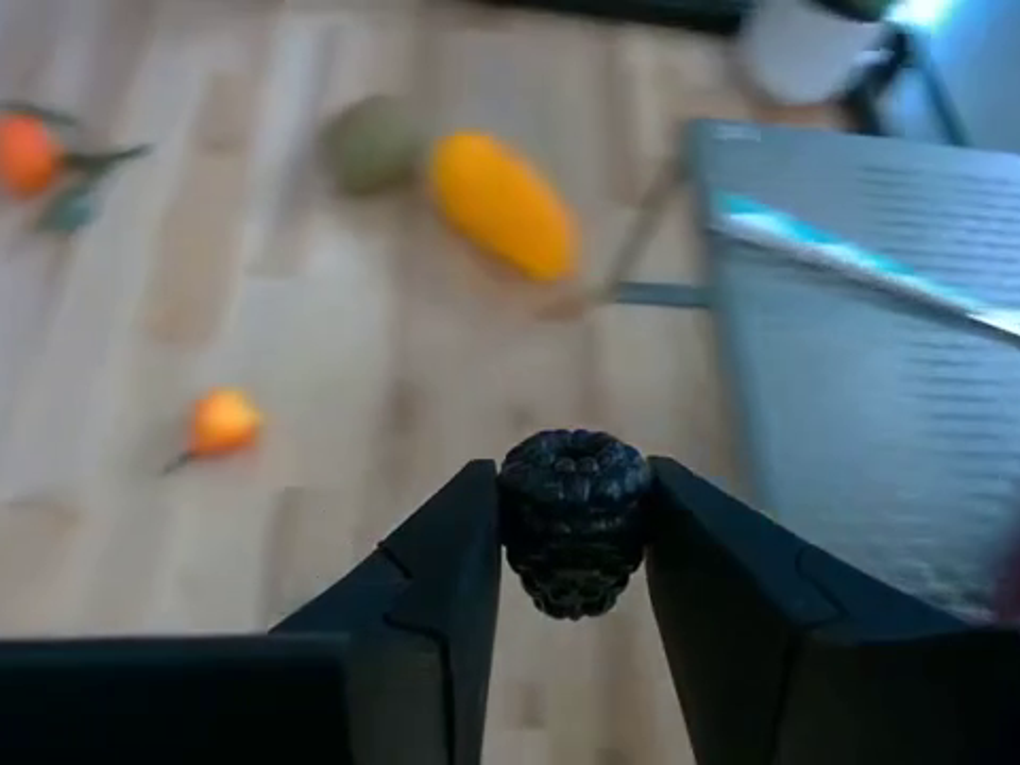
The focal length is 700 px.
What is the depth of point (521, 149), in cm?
48.3
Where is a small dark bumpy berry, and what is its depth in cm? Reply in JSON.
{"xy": [572, 519], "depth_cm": 9.2}
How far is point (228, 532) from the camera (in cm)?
33.3
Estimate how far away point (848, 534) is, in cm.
23.5
